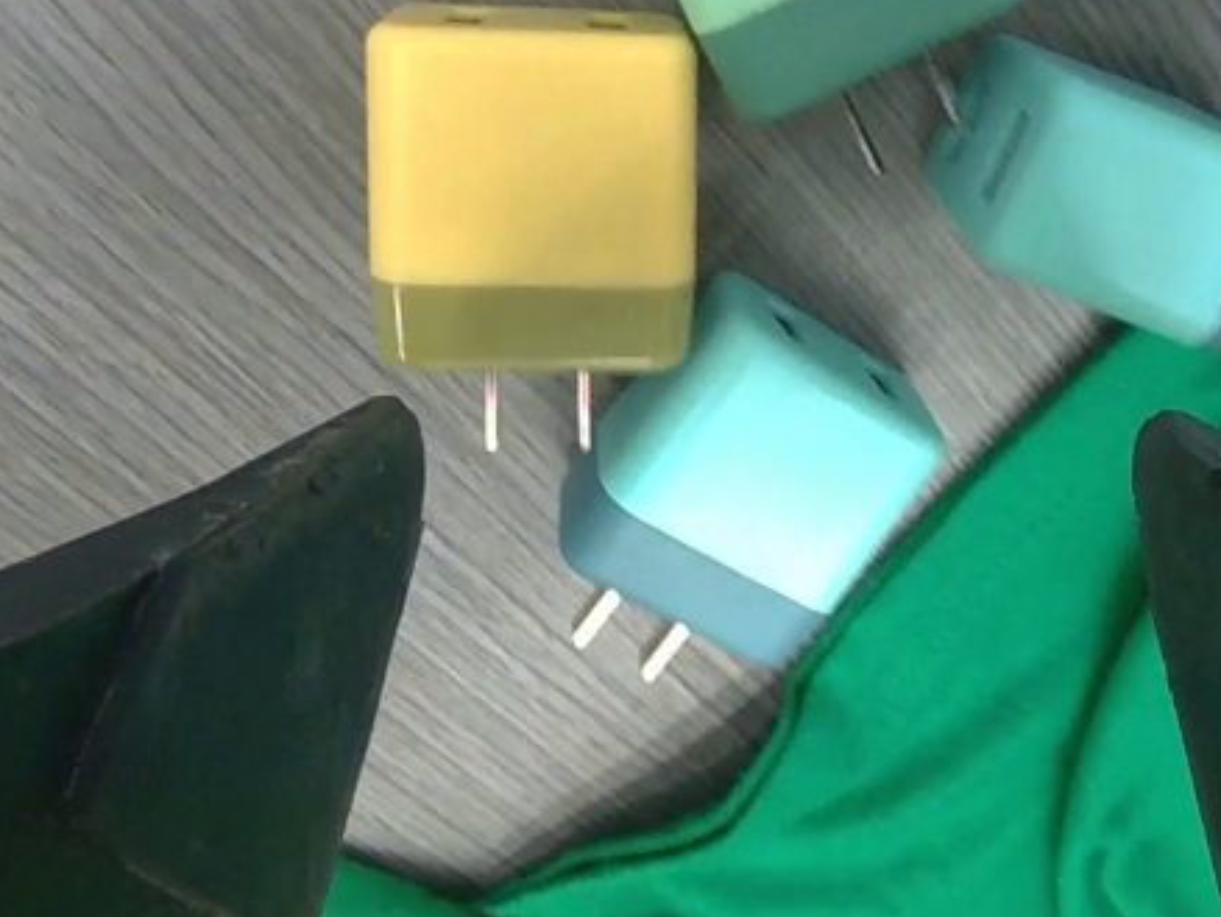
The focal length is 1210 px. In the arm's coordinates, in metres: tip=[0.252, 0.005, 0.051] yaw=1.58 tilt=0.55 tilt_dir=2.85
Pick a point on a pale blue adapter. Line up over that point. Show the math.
Pale blue adapter: pixel (748, 478)
Spot straight below the gripper: (759, 390)
Offset right in the image ≈ -0.002 m
Offset up in the image ≈ -0.013 m
Image right, in the arm's axes = (cos(yaw), sin(yaw)) = (cos(1.58), sin(1.58)) = (-0.009, 1.000)
Image up, in the arm's axes = (-sin(yaw), cos(yaw)) = (-1.000, -0.009)
Move = offset right × image right + offset up × image up = -0.002 × (-0.009, 1.000) + (-0.013) × (-1.000, -0.009) = (0.013, -0.002) m
Target = tip + move = (0.252, 0.005) + (0.013, -0.002) = (0.265, 0.003) m
Distance to move = √(0.013² + (-0.002)²) = 0.013 m
Lined up to begin with (within 0.02 m)? 0.013 < 0.02, so yes
